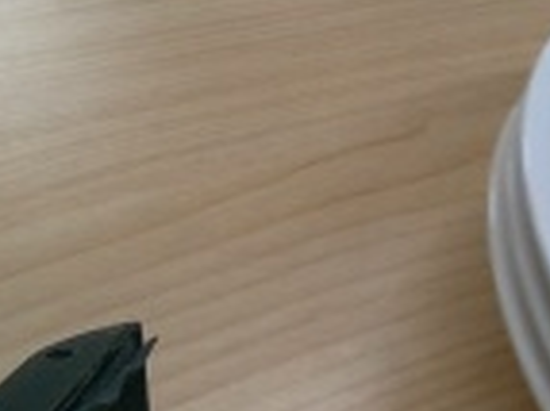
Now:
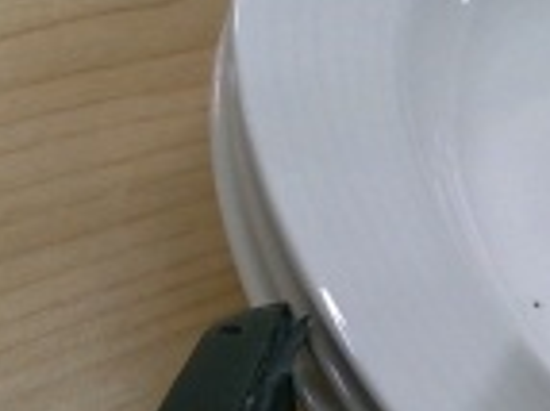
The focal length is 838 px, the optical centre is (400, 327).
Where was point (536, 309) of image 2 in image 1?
out of view
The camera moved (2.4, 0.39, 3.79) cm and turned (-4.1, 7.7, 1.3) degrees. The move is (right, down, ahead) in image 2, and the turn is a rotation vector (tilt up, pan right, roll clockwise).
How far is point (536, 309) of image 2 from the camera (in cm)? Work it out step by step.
Same point in image 1: out of view, so can't triangulate
Depth ≈ 15.7 cm
